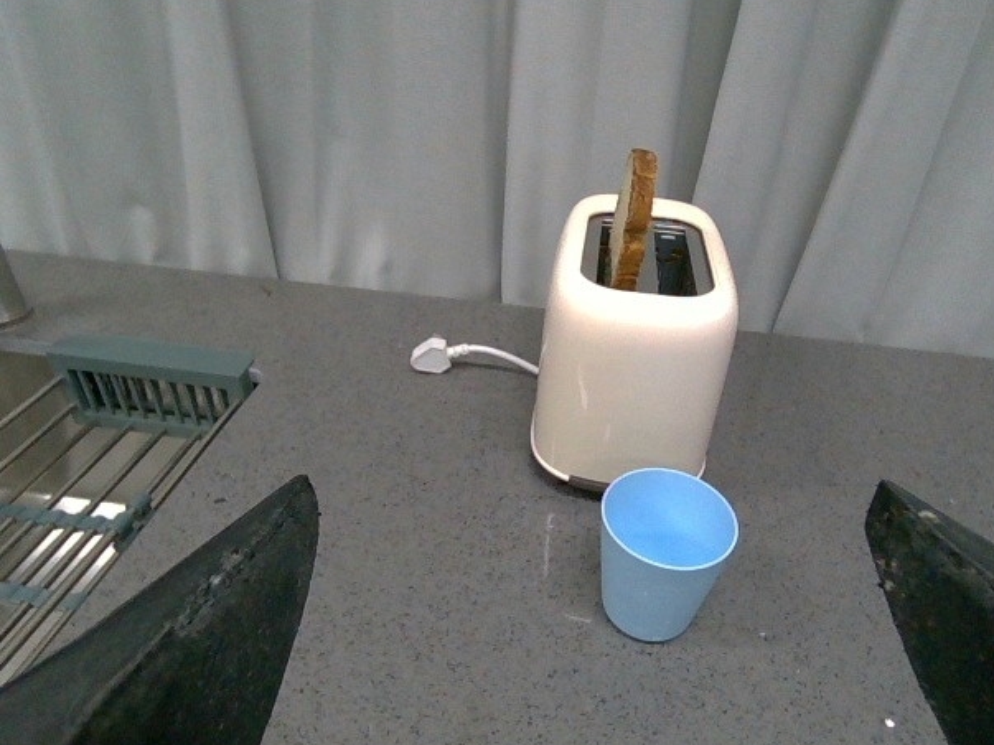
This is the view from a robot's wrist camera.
the cream toaster at (x=635, y=361) horizontal side vs hand: right
range to the cream toaster at (x=635, y=361): 429mm
